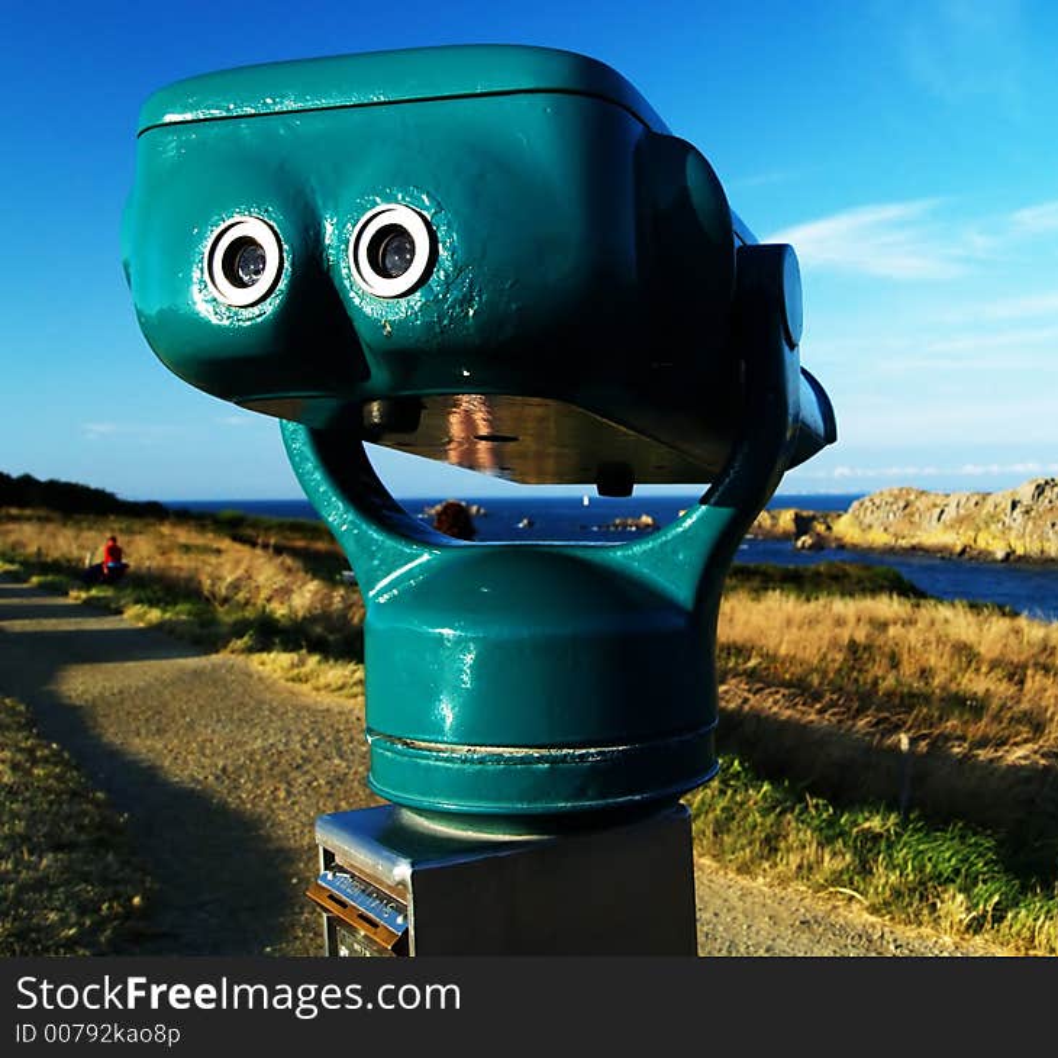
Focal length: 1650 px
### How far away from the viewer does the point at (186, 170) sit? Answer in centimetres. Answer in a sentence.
It's roughly 102.5 cm from the lens.

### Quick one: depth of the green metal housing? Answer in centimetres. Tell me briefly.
About 100.6 cm from the camera.

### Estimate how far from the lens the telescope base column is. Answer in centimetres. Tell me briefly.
Roughly 109.0 cm.

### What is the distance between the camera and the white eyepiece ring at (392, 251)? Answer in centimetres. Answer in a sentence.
The white eyepiece ring at (392, 251) sits about 98.8 cm away.

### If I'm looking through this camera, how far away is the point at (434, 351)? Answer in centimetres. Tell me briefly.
Somewhere near 98.8 cm.

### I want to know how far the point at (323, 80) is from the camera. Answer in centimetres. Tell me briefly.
100.9 cm.

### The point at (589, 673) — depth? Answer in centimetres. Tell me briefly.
109.3 cm from the camera.

